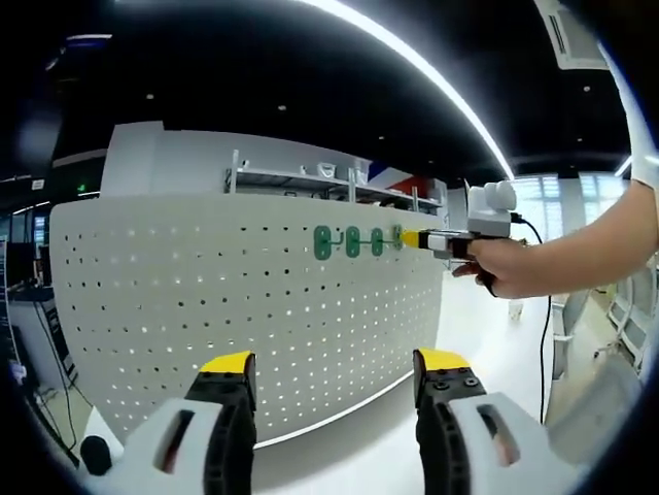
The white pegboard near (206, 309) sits 202 millimetres from the camera.
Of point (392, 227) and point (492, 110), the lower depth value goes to point (392, 227).
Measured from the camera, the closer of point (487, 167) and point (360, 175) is point (360, 175).
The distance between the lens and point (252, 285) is 233 millimetres.
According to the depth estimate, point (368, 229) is 330 millimetres from the camera.
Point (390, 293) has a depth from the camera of 368 millimetres.
